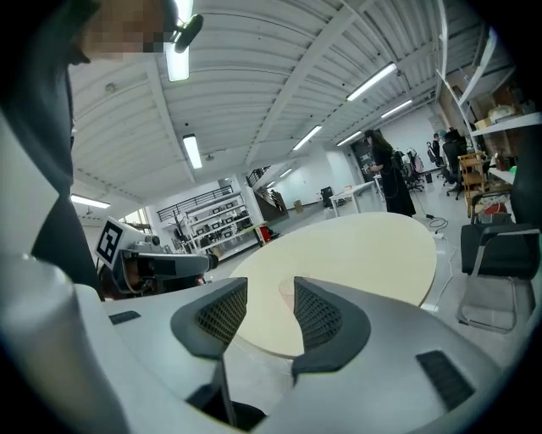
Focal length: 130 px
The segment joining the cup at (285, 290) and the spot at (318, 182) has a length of 5.195 m.
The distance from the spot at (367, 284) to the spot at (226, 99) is 2.705 m.
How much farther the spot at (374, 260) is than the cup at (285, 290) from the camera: 0.072 m.
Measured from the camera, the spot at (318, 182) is 4.857 m away.
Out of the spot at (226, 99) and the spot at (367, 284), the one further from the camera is the spot at (226, 99).
